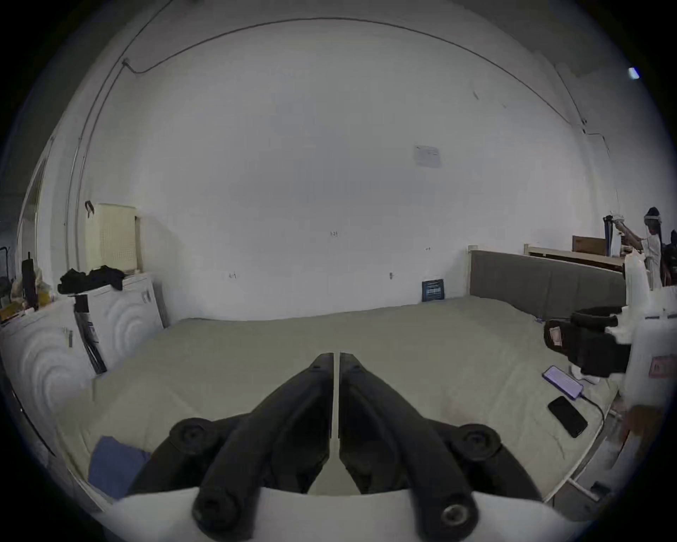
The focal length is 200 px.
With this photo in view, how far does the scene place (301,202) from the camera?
3.612 feet

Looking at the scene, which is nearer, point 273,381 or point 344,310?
point 273,381

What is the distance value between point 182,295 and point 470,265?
6.477 feet

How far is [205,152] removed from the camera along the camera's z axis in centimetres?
97.6

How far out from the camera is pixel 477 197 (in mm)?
1202

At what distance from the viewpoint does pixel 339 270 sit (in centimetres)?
117.5

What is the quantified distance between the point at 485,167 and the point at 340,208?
1.239 m

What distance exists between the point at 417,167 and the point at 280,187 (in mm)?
876

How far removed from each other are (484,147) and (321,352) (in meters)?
1.874

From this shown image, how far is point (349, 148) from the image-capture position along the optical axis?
3.543 ft

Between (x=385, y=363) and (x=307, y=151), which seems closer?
(x=385, y=363)

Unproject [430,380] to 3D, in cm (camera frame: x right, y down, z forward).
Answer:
(26.9, 32.2, 49.2)

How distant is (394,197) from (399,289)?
581 millimetres

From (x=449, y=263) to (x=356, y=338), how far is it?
2.887 ft

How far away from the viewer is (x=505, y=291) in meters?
0.853

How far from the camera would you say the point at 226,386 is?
49.7 centimetres

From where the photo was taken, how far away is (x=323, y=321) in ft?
3.400

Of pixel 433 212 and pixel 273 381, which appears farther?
pixel 433 212

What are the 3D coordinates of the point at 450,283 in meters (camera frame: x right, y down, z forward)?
(0.783, 0.084, 1.267)

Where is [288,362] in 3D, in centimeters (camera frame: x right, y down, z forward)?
(-17.9, 32.5, 65.5)

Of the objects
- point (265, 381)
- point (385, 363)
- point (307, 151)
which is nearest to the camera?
point (265, 381)

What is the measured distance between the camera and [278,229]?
110.8 centimetres

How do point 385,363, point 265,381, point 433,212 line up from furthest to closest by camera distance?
point 433,212 > point 385,363 > point 265,381
